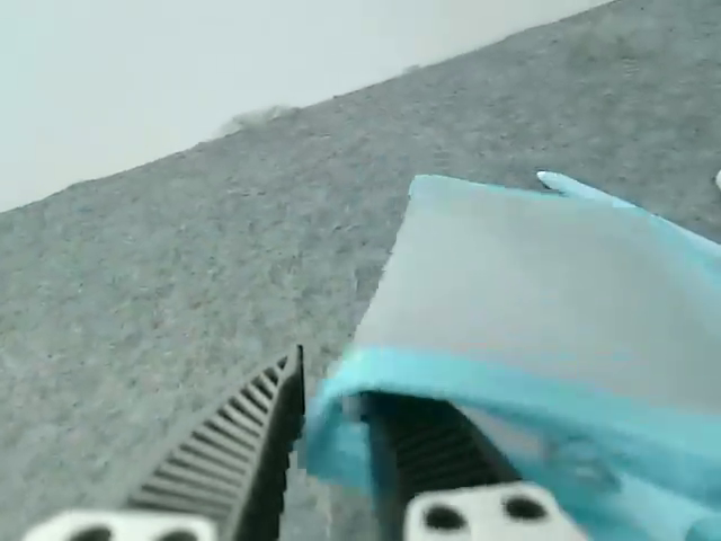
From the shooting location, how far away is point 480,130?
366 mm

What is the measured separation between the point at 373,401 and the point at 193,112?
1.252 feet

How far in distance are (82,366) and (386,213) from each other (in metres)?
0.197

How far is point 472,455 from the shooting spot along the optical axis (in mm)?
89

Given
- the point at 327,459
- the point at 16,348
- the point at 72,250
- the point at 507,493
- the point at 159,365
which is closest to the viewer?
the point at 507,493

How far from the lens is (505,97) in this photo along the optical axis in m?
0.389

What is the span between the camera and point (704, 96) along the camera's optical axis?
33.9 centimetres

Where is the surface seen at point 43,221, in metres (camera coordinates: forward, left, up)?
(0.403, 0.249, 0.040)

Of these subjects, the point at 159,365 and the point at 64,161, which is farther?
the point at 64,161

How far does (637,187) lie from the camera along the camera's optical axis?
0.294 meters

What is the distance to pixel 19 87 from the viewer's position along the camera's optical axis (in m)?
0.375

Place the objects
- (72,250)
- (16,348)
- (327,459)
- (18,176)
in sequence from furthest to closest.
(18,176) → (72,250) → (16,348) → (327,459)

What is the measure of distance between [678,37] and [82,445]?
49.2 cm

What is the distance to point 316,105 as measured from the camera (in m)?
0.446

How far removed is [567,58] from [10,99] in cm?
43.0

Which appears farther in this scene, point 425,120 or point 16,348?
point 425,120

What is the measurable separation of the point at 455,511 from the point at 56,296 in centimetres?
33.5

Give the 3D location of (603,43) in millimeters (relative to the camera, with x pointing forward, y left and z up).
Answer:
(415, -199, 186)

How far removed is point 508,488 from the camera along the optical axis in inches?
3.01

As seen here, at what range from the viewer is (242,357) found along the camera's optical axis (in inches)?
10.43

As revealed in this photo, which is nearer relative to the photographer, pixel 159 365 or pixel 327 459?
pixel 327 459

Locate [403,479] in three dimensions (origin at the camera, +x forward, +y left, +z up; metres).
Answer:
(0.084, -0.007, -0.034)

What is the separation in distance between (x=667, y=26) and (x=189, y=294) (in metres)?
0.426
